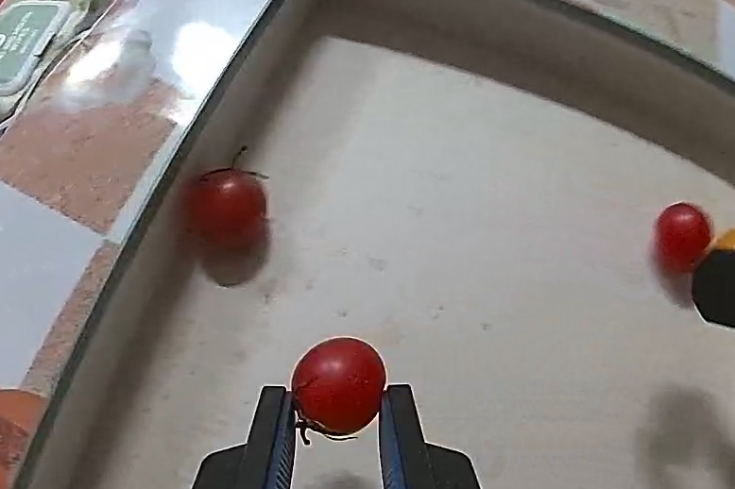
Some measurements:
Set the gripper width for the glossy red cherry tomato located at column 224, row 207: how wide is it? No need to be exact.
The physical width of the glossy red cherry tomato located at column 224, row 207 comes out to 1 in.
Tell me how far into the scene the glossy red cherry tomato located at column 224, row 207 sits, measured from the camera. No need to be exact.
Measured from the camera, the glossy red cherry tomato located at column 224, row 207 is 6 in away.
